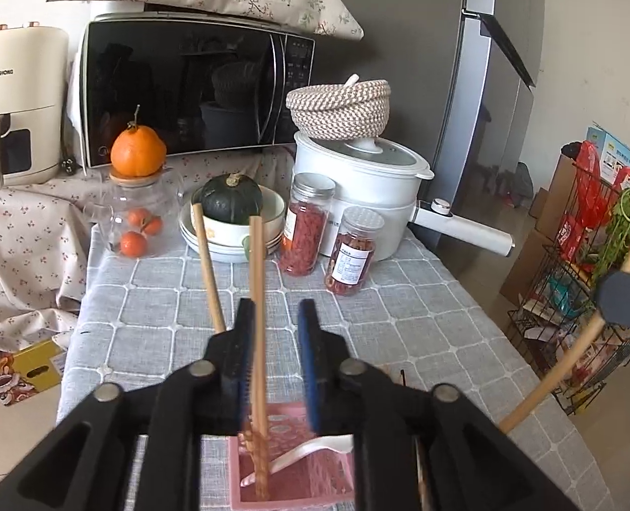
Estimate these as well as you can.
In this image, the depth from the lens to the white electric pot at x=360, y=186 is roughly forty-three centimetres.
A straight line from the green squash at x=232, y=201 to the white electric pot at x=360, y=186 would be eighteen centimetres long.
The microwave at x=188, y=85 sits forty-three centimetres from the camera.
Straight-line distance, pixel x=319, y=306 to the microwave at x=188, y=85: forty-one centimetres.
